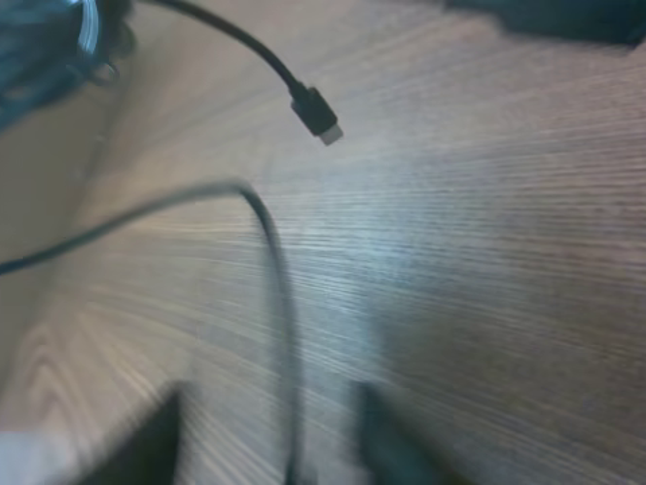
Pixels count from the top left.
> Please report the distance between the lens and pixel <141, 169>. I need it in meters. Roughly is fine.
around 0.59 m
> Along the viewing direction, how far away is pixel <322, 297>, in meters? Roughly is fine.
around 0.26 m
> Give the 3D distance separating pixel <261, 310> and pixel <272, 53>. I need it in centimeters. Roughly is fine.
around 26 cm
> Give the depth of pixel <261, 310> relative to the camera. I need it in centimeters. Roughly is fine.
around 29 cm
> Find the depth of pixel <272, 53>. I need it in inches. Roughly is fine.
around 16 in
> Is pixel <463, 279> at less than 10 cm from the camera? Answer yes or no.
no
